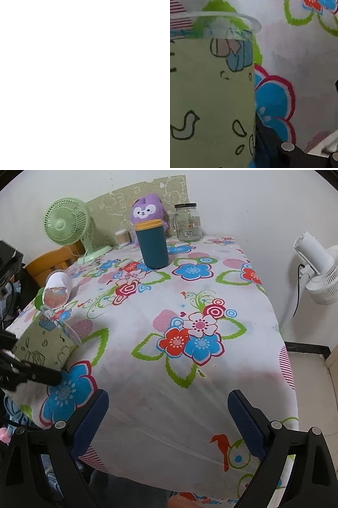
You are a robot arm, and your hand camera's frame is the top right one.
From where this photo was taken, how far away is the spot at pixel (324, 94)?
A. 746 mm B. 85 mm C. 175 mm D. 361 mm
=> C
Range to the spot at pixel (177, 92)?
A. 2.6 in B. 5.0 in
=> A
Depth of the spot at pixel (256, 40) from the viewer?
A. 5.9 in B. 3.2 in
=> A
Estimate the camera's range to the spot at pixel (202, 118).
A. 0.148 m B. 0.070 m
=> B
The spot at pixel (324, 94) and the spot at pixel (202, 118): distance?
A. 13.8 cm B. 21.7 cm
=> A
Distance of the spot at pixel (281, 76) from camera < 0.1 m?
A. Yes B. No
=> B
